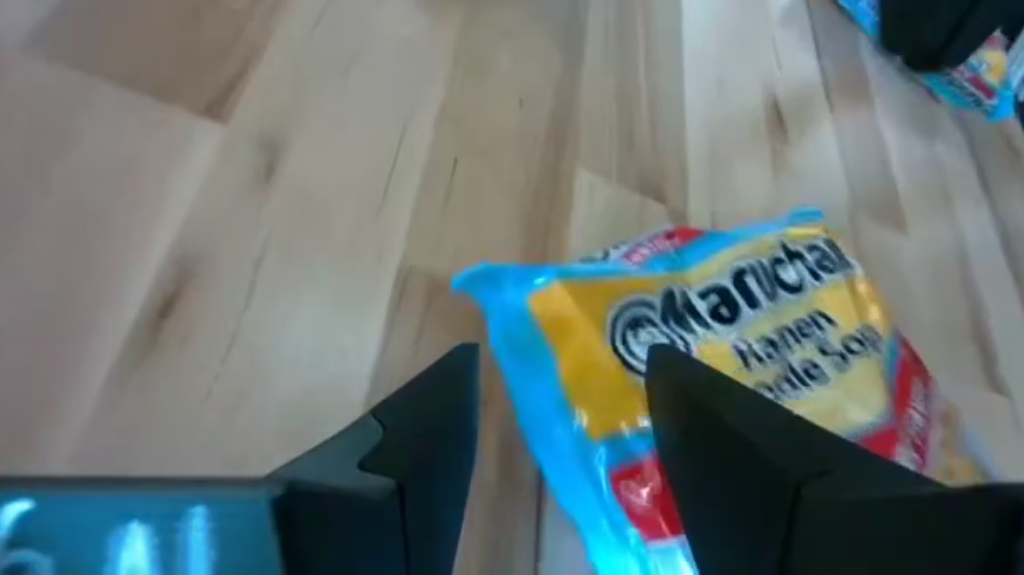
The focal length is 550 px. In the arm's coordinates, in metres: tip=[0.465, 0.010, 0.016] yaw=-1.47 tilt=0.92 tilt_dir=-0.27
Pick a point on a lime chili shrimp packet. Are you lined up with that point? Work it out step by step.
Lime chili shrimp packet: pixel (751, 295)
Spot straight below the gripper: (572, 371)
Gap right in the image ≈ 0.049 m
Gap up in the image ≈ 0.024 m
Image right, in the arm's axes = (cos(yaw), sin(yaw)) = (cos(-1.47), sin(-1.47)) = (0.101, -0.995)
Image up, in the arm's axes = (-sin(yaw), cos(yaw)) = (0.995, 0.101)
Move = gap right × image right + gap up × image up = 0.049 × (0.101, -0.995) + 0.024 × (0.995, 0.101) = (0.029, -0.046) m
New position = tip + move = (0.465, 0.010) + (0.029, -0.046) = (0.494, -0.036) m
Distance to move = √(0.029² + (-0.046)²) = 0.054 m
Lined up (within 0.02 m)? 0.054 ≥ 0.02, so no
